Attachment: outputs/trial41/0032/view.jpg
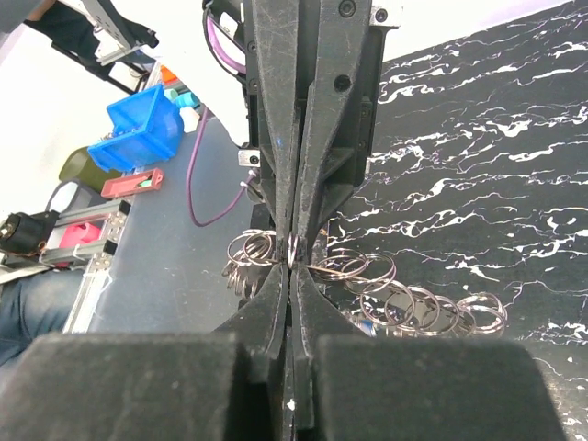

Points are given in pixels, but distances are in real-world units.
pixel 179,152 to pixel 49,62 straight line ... 1943 mm.
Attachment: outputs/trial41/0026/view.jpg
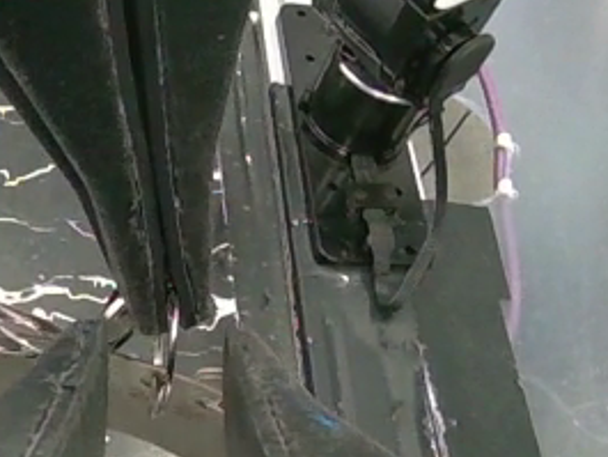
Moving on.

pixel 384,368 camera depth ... 484 mm.
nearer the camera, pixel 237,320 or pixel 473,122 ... Pixel 237,320.
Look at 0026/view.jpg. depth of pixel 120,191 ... 129 mm.
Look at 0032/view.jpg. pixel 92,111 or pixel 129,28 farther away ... Pixel 92,111.
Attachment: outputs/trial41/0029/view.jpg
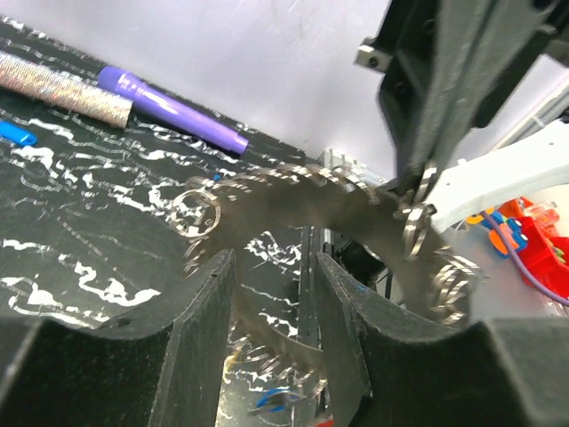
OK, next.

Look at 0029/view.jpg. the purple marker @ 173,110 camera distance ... 526 mm.
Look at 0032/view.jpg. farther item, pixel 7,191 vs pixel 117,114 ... Pixel 7,191.
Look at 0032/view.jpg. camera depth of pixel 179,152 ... 909 mm.
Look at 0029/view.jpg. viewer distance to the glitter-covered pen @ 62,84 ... 449 mm.
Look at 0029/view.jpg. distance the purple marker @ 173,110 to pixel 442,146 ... 475 mm.
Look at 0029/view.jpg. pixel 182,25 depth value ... 561 mm.
